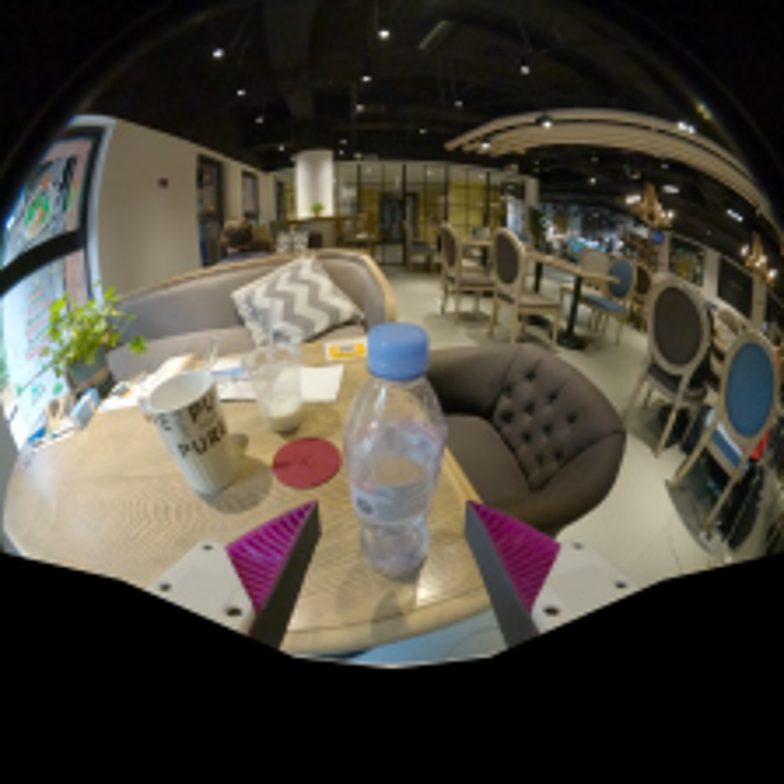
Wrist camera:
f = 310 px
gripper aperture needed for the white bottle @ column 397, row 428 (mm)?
Looks like 55 mm.
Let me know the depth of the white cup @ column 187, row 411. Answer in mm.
Maybe 254 mm.
